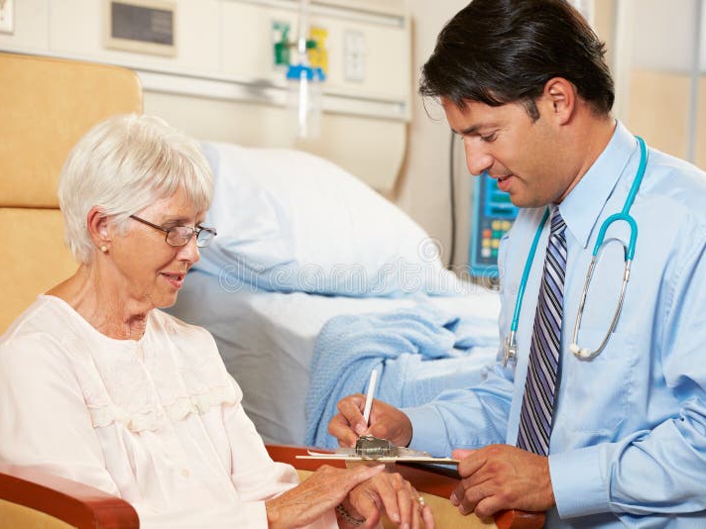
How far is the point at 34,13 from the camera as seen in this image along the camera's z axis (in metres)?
2.57

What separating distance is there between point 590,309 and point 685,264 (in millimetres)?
157

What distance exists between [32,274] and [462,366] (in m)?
0.95

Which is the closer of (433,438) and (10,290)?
(433,438)

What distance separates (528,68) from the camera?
134 centimetres

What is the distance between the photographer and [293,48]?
3098mm

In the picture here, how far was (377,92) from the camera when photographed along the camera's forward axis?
3382mm

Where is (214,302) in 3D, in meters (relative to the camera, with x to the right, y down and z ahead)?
(-0.38, 0.10, 2.51)

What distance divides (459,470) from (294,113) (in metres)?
2.00

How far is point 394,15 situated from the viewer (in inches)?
135

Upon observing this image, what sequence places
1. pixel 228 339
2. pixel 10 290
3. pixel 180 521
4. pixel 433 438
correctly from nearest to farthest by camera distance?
1. pixel 180 521
2. pixel 433 438
3. pixel 10 290
4. pixel 228 339

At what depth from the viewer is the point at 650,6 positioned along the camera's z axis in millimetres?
3187

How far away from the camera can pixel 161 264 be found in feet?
4.55

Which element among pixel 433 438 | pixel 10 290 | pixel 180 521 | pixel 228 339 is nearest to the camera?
pixel 180 521

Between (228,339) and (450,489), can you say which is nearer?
(450,489)

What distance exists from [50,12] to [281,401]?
1.29 m

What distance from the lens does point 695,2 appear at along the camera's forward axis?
318cm

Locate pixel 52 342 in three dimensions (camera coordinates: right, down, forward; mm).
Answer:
(-415, 107, 1268)

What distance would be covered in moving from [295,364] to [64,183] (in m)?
1.02

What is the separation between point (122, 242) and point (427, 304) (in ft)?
4.07

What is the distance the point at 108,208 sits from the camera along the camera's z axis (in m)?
1.34

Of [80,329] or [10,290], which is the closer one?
[80,329]

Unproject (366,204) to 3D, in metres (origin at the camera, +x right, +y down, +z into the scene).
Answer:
(0.04, -0.19, 2.83)
